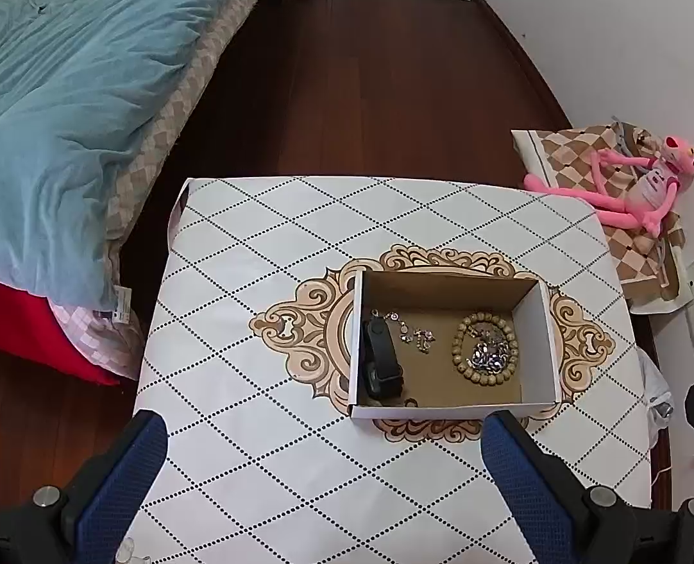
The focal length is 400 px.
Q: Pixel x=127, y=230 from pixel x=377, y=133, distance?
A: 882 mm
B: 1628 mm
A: A: 882 mm
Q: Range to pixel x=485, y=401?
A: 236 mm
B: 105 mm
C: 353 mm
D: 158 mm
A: C: 353 mm
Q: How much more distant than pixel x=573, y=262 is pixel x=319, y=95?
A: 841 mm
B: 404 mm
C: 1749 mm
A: A: 841 mm
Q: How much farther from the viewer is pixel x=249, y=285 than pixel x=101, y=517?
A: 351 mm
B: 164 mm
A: A: 351 mm
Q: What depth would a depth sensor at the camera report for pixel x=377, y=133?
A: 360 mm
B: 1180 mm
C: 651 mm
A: B: 1180 mm
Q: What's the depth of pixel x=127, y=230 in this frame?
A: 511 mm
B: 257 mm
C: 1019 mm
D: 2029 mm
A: A: 511 mm
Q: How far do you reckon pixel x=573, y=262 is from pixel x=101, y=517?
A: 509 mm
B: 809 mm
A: A: 509 mm
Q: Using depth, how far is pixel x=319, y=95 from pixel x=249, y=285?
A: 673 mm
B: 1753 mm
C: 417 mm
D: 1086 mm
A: D: 1086 mm
